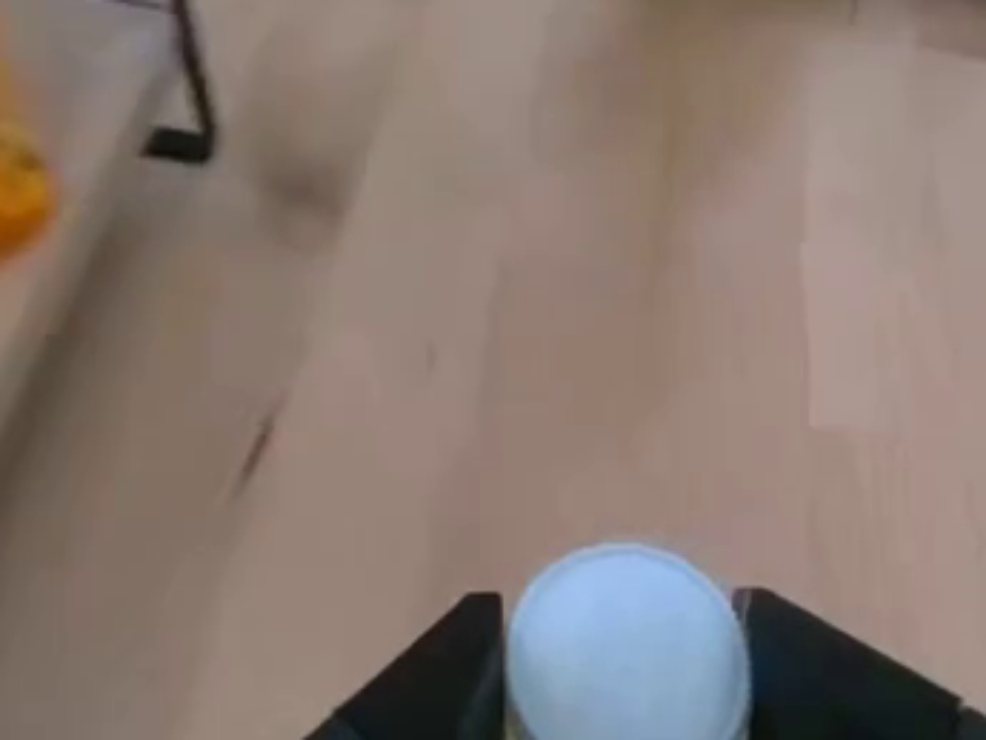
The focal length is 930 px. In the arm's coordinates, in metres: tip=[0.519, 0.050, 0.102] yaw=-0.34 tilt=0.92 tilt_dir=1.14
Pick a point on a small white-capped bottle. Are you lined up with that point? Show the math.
Small white-capped bottle: pixel (627, 670)
Where the gripper would land if lowered vertically: (641, 632)
Offset right in the image ≈ -0.004 m
Offset up in the image ≈ -0.009 m
Image right, in the arm's axes = (cos(yaw), sin(yaw)) = (cos(-0.34), sin(-0.34)) = (0.943, -0.333)
Image up, in the arm's axes = (-sin(yaw), cos(yaw)) = (0.333, 0.943)
Move = offset right × image right + offset up × image up = -0.004 × (0.943, -0.333) + (-0.009) × (0.333, 0.943) = (-0.007, -0.007) m
Goal = tip + move = (0.519, 0.050) + (-0.007, -0.007) = (0.512, 0.043) m
Distance to move = √((-0.007)² + (-0.007)²) = 0.010 m
Lined up (within 0.02 m)? 0.010 < 0.02, so yes
